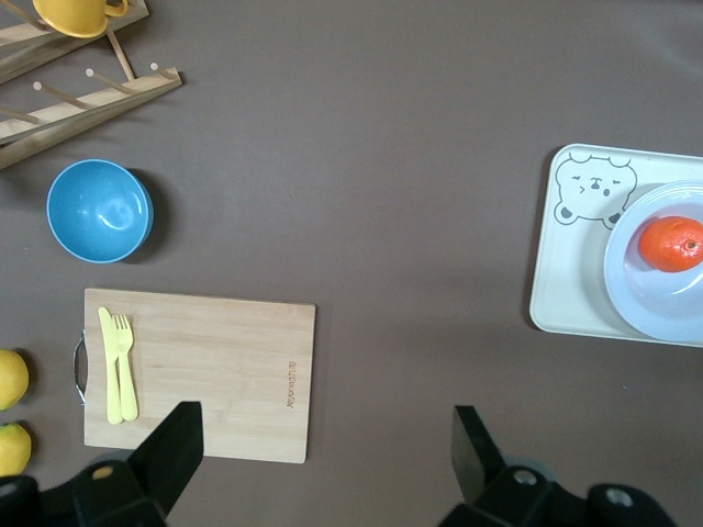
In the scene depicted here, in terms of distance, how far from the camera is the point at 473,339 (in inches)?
24.31

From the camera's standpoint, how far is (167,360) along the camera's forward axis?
611 millimetres

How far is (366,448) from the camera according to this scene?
633mm

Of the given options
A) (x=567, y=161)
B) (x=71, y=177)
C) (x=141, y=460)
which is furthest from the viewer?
(x=567, y=161)

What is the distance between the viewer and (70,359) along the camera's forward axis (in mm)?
621

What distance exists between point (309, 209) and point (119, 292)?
296 mm

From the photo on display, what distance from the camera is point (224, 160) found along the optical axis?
59.3 centimetres

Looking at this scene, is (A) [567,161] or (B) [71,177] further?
(A) [567,161]

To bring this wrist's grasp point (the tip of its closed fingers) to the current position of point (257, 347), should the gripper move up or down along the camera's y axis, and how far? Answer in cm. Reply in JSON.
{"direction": "down", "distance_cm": 5.1}

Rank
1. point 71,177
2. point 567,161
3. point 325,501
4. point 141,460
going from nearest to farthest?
point 141,460 < point 71,177 < point 567,161 < point 325,501

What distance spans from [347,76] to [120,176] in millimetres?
334

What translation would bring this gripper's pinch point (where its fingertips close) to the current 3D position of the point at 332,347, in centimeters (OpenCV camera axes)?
(-2.2, 5.3, 45.4)

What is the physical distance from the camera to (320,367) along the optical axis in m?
0.621

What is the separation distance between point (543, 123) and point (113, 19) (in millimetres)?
589

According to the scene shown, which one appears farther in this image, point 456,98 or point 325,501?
point 325,501

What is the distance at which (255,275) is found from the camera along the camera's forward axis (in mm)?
608

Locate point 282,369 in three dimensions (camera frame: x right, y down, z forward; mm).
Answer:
(-104, 145, 612)

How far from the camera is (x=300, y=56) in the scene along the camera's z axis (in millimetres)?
578

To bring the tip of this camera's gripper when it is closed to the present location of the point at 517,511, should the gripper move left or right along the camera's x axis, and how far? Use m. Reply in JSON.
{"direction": "right", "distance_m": 0.046}

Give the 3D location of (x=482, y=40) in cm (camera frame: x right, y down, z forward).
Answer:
(17.4, -31.1, 57.6)

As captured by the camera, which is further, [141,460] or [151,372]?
[151,372]

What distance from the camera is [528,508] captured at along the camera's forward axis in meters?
0.093

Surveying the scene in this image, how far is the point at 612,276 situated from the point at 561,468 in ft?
0.971

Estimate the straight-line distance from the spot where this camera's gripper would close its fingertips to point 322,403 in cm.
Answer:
48.4

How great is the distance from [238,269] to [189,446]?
1.591ft

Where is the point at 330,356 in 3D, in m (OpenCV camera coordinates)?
(-0.036, 0.128, 0.620)

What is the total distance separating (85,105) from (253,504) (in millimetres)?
608
